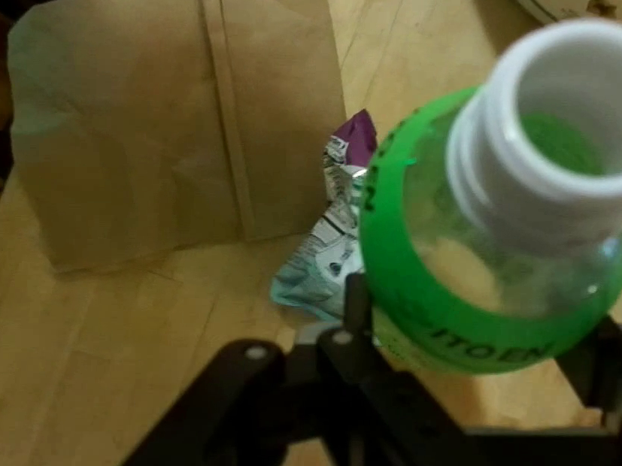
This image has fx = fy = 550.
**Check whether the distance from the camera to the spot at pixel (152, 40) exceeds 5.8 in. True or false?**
True

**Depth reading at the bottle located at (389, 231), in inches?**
4.6

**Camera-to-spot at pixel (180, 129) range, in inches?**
13.8

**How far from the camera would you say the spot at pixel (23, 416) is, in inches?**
13.6

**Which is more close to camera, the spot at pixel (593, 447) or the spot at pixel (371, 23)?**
spot at pixel (593, 447)

